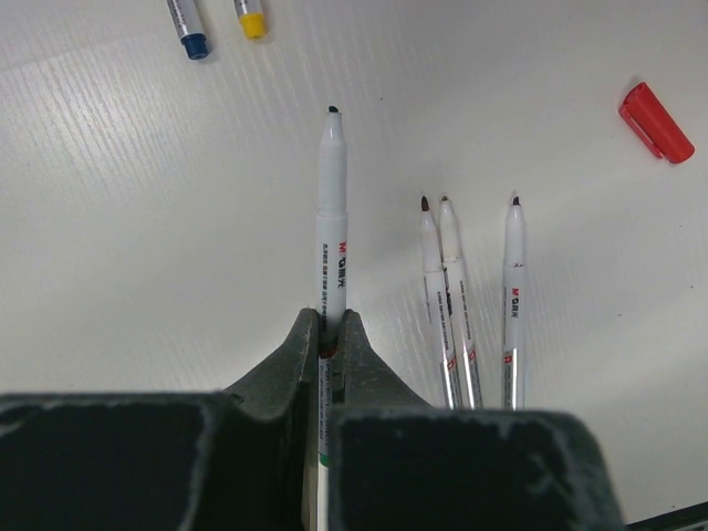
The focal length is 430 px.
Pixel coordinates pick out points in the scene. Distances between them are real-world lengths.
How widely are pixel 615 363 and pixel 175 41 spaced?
0.878ft

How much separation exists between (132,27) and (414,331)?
0.615 ft

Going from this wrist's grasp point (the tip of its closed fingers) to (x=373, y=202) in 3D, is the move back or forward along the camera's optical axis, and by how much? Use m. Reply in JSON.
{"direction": "forward", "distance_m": 0.055}

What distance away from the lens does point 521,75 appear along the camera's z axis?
0.644 ft

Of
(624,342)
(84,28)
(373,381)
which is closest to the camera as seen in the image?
(373,381)

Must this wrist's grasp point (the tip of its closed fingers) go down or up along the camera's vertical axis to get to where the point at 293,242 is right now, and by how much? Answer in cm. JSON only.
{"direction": "up", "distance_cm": 3.1}

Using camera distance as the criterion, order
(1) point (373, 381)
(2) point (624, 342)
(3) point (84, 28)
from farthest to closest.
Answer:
(2) point (624, 342)
(3) point (84, 28)
(1) point (373, 381)

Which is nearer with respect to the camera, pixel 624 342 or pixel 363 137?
pixel 363 137

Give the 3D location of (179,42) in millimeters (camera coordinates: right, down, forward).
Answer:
(-75, -98, 186)

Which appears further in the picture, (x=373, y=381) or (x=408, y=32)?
(x=408, y=32)

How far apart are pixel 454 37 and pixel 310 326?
14.9cm

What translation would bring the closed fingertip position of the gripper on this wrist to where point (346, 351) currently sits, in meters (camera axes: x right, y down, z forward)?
(-0.003, 0.001, -0.046)

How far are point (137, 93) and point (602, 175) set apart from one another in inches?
8.62

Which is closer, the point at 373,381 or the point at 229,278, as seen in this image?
the point at 373,381

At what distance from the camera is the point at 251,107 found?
0.633ft

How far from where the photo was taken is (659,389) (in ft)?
0.771

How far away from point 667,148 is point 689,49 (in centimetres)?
4.6

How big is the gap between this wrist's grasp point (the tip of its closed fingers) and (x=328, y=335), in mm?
35

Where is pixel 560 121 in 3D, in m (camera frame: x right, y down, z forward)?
(0.097, -0.069, 0.202)

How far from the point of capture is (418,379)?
22.4cm

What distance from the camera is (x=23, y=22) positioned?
0.592 ft

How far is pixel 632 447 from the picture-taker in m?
0.242

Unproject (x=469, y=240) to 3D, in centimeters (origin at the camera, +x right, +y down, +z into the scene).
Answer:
(5.7, -1.4, 21.1)

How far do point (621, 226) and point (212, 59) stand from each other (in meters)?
0.209

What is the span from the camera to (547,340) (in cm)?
22.5

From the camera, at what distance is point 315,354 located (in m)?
0.102

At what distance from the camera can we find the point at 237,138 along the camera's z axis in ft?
0.641
